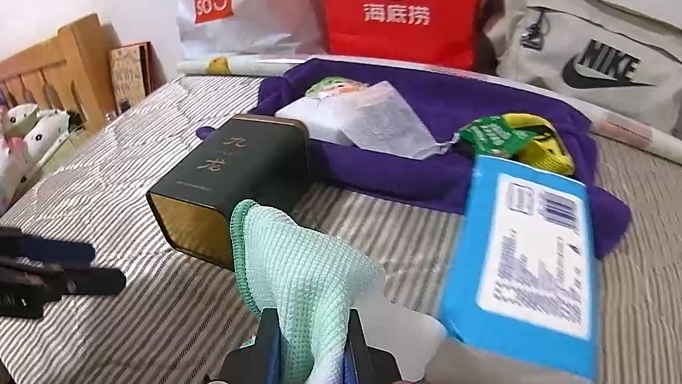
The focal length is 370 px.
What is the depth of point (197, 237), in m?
0.26
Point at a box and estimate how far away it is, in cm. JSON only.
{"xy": [257, 158], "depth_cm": 26.1}
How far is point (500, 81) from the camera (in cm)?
38.8
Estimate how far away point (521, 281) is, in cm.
16.4
